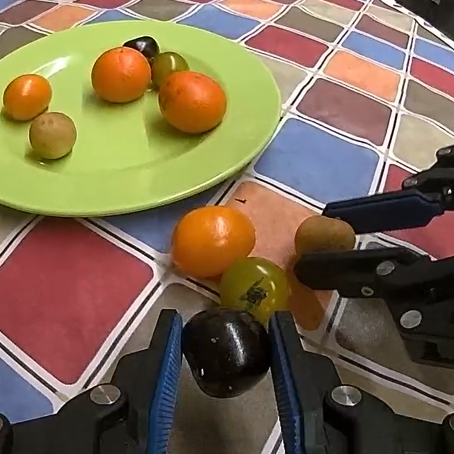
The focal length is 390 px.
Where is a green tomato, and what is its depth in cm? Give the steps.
Pixel: (254, 289)
Opposite edges: (224, 273), (288, 302)
Apparent span = sqrt((288 - 224)**2 + (302 - 273)**2) = 70 px
True span ~ 2.9 cm
Distance from the camera = focal length * true span / apparent span = 390 * 2.9 / 70 = 16.2 cm
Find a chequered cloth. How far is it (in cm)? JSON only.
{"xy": [50, 286], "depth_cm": 16.8}
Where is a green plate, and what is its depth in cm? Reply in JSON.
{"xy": [114, 184], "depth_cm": 19.2}
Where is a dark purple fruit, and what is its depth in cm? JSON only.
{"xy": [226, 353], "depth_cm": 10.9}
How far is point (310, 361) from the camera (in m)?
0.09
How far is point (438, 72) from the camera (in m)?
0.37
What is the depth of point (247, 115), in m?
0.24
